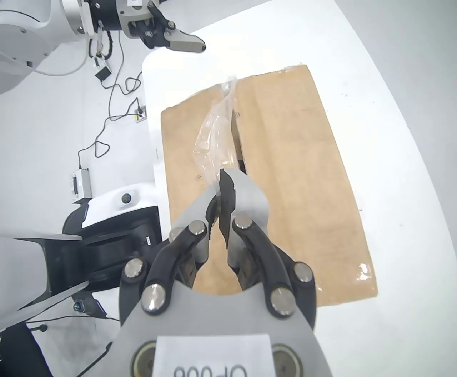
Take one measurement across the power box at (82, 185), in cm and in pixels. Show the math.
Actual size ≈ 13.7 cm
Opposite edges: (71, 187), (90, 185)
Apparent size = √((90 − 71)² + (187 − 185)²) = 19 px
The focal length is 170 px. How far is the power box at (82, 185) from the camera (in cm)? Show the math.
Depth = focal length × actual size / apparent size = 170 × 13.7 / 19 = 122.6 cm
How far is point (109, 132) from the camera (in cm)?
131.8
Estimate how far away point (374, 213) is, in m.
0.32
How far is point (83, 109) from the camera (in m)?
1.43
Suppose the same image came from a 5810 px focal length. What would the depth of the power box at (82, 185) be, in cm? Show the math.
Depth = focal length × actual size / apparent size = 5810 × 13.7 / 19 = 4189.3 cm
